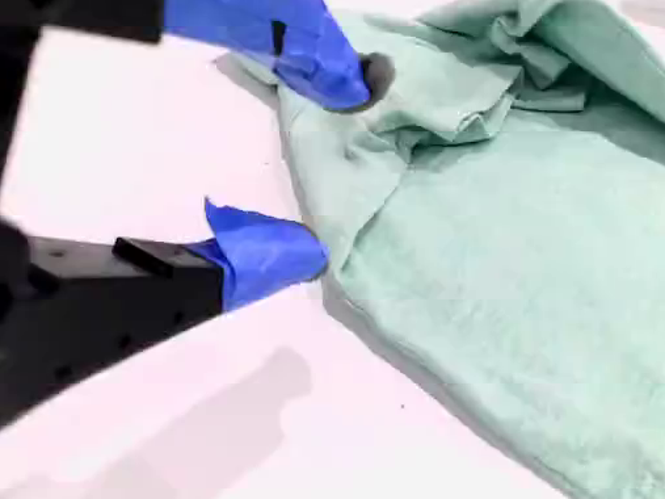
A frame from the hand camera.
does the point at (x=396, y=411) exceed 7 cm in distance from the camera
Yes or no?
Yes
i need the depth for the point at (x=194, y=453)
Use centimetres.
13.9
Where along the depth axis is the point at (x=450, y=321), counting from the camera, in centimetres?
16.7
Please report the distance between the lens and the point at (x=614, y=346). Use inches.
6.2
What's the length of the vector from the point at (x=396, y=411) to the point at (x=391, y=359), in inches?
0.7
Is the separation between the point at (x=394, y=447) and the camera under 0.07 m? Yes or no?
No
